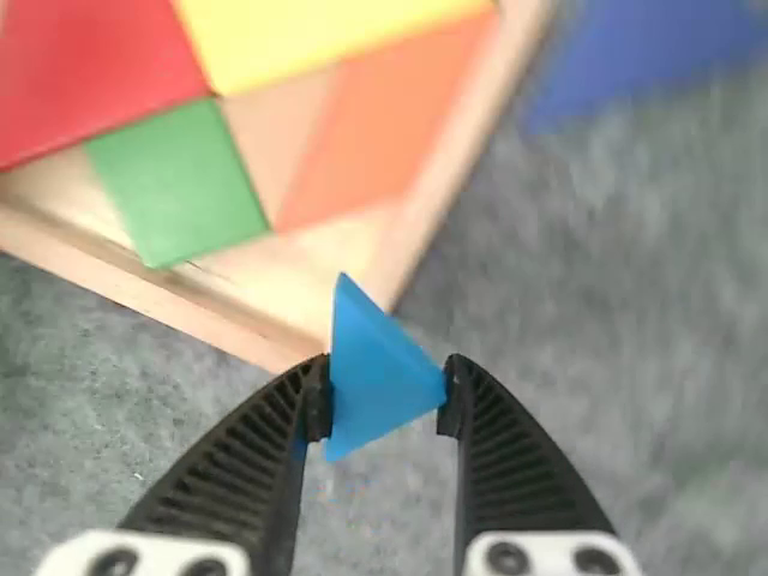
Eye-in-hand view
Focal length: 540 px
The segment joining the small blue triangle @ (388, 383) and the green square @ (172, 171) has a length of 8.1 cm.
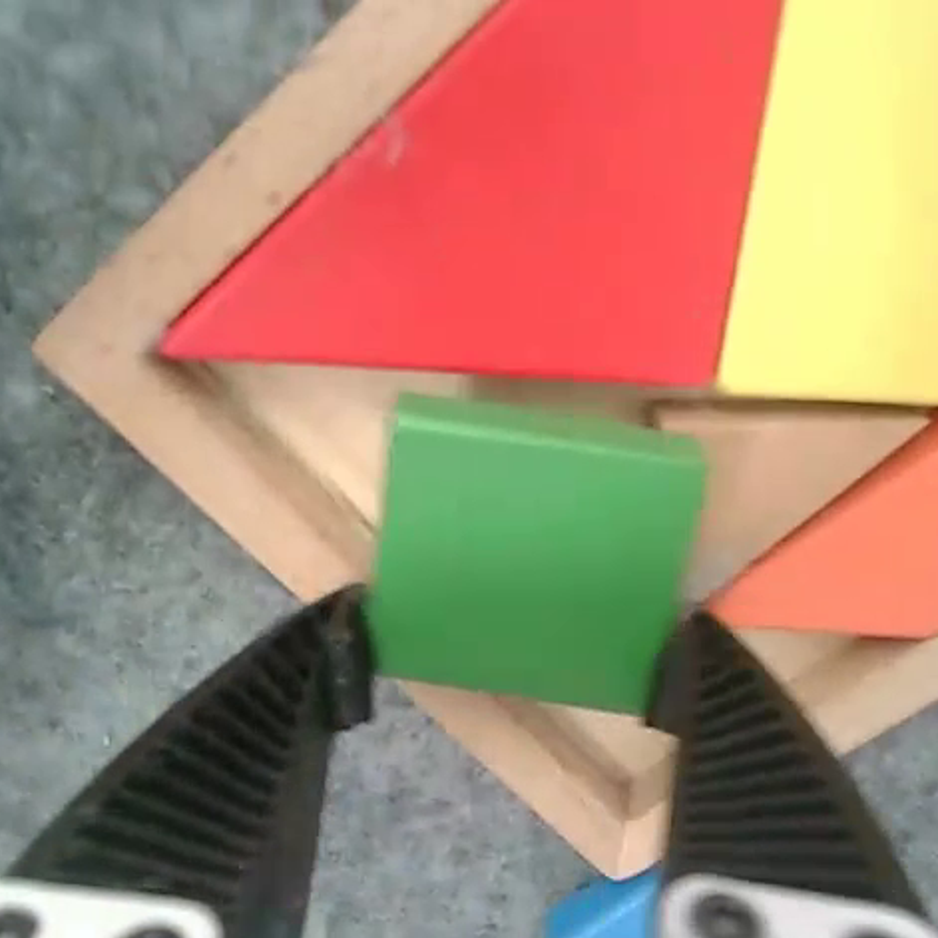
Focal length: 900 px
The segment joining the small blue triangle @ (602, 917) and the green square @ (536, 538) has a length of 8.5 cm.
